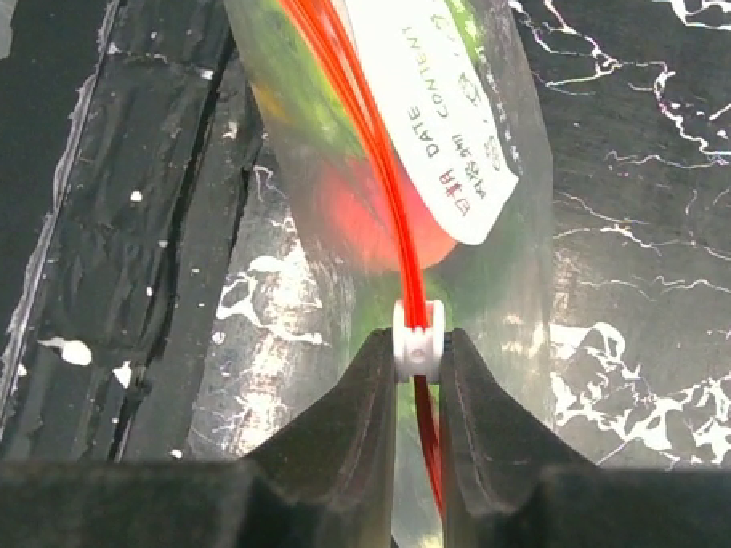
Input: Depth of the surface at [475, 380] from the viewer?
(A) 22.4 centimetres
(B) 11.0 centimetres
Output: B
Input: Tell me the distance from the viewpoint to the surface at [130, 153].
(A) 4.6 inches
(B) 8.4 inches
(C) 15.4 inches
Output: C
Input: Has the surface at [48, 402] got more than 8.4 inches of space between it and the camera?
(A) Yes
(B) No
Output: A
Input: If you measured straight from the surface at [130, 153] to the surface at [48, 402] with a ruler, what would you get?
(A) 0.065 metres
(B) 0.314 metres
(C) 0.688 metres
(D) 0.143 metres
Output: D
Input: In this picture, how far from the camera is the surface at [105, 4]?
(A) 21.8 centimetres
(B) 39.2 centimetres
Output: B
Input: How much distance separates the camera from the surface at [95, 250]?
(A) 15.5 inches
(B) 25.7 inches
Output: A
